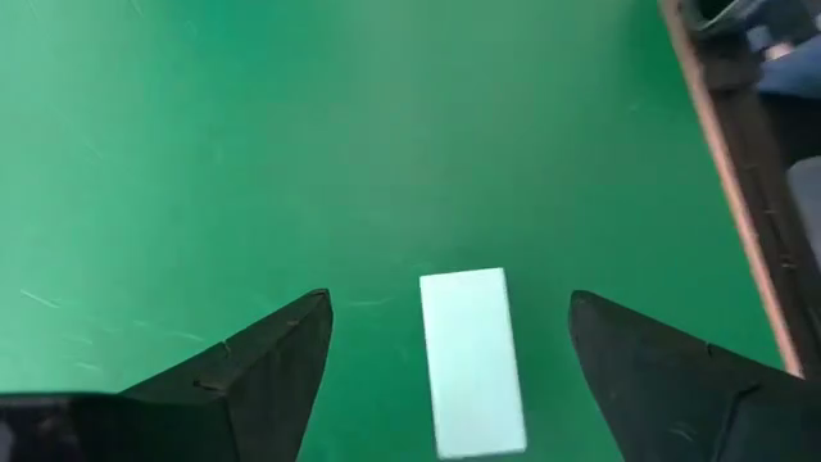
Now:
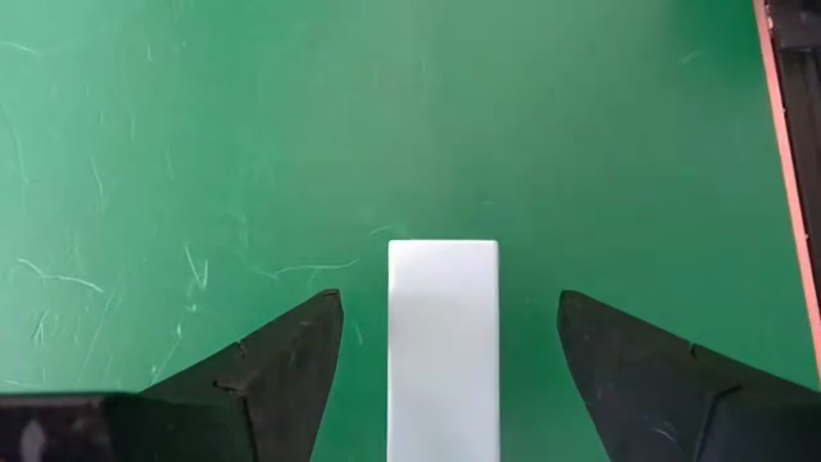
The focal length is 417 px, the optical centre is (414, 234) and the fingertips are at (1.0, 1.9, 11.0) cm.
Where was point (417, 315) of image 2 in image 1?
[448, 334]
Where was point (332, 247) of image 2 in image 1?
[372, 288]
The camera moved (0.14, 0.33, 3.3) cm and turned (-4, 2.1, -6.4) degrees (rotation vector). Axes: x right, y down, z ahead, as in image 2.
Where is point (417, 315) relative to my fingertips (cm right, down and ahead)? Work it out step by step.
In image 1: (448, 334)
Lens distortion: small
With the camera's turn undone = (448, 334) rotated by (4, -2.1, 6.4) degrees = (423, 306)
Parallax in y = 306 − 315 = -9 px, too small to triangulate
Estimated depth ≈ 9.4 cm
Right of the camera = (x − centre x) × depth ÷ focal length = (417 − 414) × 9.4 ÷ 417 = 0.1 cm
Down from the camera = (y − centre y) × depth ÷ focal length = (315 − 234) × 9.4 ÷ 417 = 1.8 cm
From the fingertips = (right, down, depth) − fingertips = (0.1, 1.8, 9.4) − (1.0, 1.9, 11.0) = (-0.9, -0.1, -1.6) cm
Is that point where the fingertips would close? yes
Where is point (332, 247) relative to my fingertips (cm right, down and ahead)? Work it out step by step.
In image 1: (372, 288)
Lens distortion: small
With the camera's turn undone = (372, 288) rotated by (4, -2.1, 6.4) degrees = (353, 253)
Parallax in x = 353 − 332 = 21 px
Pixels from centre = 353 − 414 = -61 px
Depth = (focal length × move right − pixels from centre × move ahead) ÷ parallax = (417 × 0.14 − (-61) × 3.3) ÷ 21 = (58.38 − (-201.3)) ÷ 21 = 259.68 ÷ 21 = 12.4 cm
Right of the camera = (x − centre x) × depth ÷ focal length = (332 − 414) × 12.4 ÷ 417 = -2.4 cm
Down from the camera = (y − centre y) × depth ÷ focal length = (247 − 234) × 12.4 ÷ 417 = 0.4 cm
From the fingertips = (right, down, depth) − fingertips = (-2.4, 0.4, 12.4) − (1.0, 1.9, 11.0) = (-3.4, -1.5, 1.4) cm
Is that point where the fingertips would close? no
